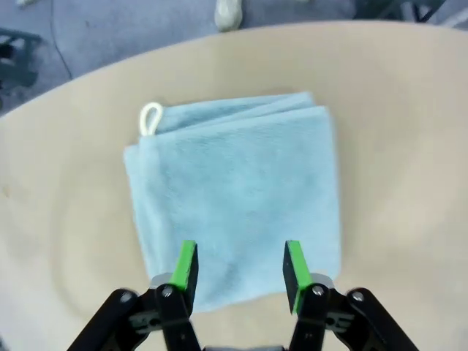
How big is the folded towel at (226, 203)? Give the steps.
Real size ≈ 20.3 cm
Endpoints: (133, 217), (339, 186)
Size in pixels = √((339 − 133)² + (217 − 186)²) = 208 px
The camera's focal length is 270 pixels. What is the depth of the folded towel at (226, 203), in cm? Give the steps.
Depth = focal length × real size ÷ size in pixels = 270 × 20.3 ÷ 208 = 26.4 cm
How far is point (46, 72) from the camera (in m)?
1.127
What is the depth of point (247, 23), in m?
1.027
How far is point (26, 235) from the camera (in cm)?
27.7
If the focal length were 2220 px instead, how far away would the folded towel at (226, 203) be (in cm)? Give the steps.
Depth = focal length × real size ÷ size in pixels = 2220 × 20.3 ÷ 208 = 216.7 cm
